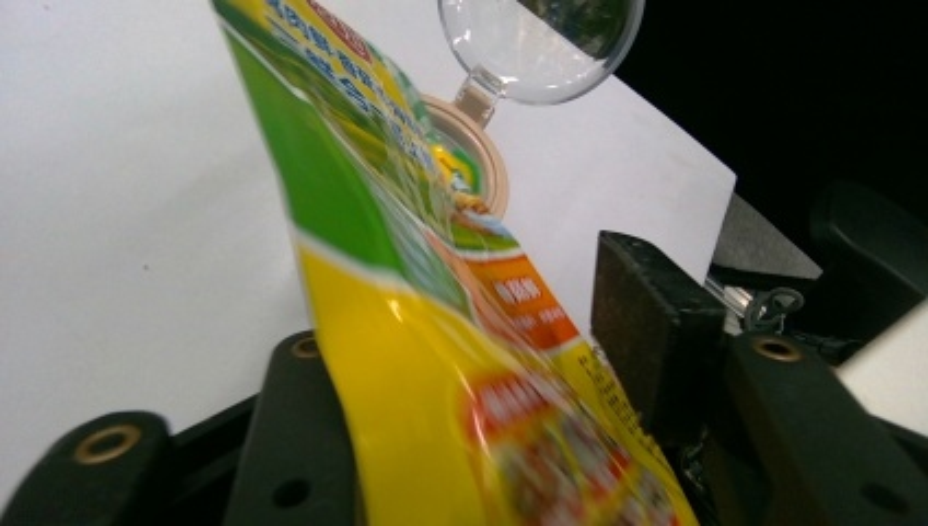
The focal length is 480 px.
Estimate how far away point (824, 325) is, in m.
0.417
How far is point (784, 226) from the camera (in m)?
1.234
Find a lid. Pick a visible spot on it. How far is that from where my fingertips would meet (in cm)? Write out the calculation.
Where the fingertips would meet: pixel (506, 271), depth ≈ 11.2 cm
Lid: pixel (539, 49), depth ≈ 19.6 cm
Ahead = object depth − fingertip depth = 19.6 − 11.2 = 8.4 cm
Right of the fingertips ≈ 2.1 cm
Down from the fingertips ≈ -9.1 cm
Straight-line distance = √(ahead² + right² + down²) = √(8.4² + 2.1² + (-9.1)²) = 12.6 cm
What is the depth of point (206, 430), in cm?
6.9
